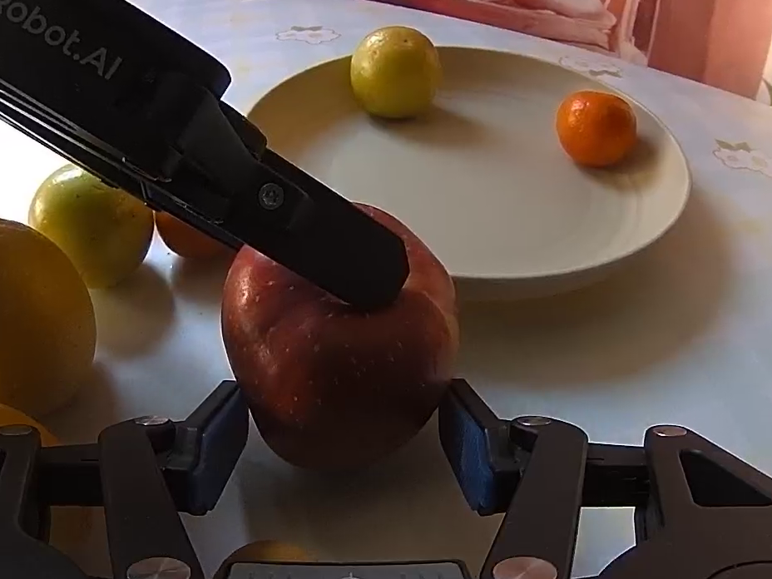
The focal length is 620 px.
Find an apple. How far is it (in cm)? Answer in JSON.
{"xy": [337, 383], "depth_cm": 11.4}
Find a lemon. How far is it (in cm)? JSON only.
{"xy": [397, 63], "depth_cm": 29.0}
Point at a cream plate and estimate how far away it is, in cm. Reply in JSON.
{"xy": [480, 180], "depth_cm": 27.1}
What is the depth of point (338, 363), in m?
0.113
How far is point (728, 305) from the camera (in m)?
0.208
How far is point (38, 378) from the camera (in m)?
0.160
